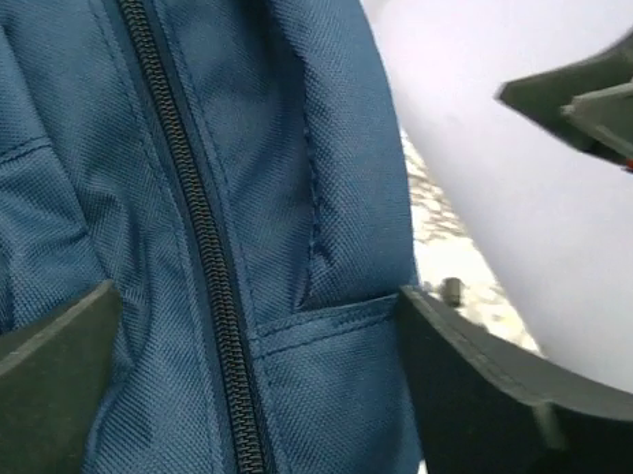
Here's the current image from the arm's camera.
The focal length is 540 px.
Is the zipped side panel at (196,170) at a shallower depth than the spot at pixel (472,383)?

No

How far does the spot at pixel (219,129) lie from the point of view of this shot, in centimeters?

15cm from the camera.

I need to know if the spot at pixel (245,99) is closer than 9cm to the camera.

No

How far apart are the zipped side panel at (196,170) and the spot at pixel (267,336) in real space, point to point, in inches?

Best guess: 2in.

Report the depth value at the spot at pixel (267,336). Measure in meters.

It's about 0.13m away.

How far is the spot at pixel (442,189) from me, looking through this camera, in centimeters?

The depth is 99cm.

